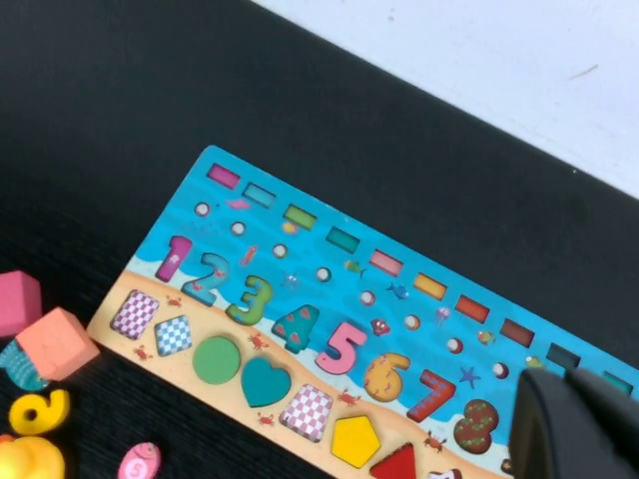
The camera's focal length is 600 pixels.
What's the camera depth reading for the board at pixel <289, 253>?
47.9 cm
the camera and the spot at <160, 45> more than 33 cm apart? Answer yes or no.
Yes
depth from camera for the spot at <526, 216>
50.8 cm
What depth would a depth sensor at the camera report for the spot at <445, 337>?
46.8 cm
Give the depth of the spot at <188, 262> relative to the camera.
47.1 cm
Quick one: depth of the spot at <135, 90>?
51.3 cm
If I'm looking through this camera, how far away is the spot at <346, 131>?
51.9 cm
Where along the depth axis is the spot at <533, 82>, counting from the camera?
50.2 cm
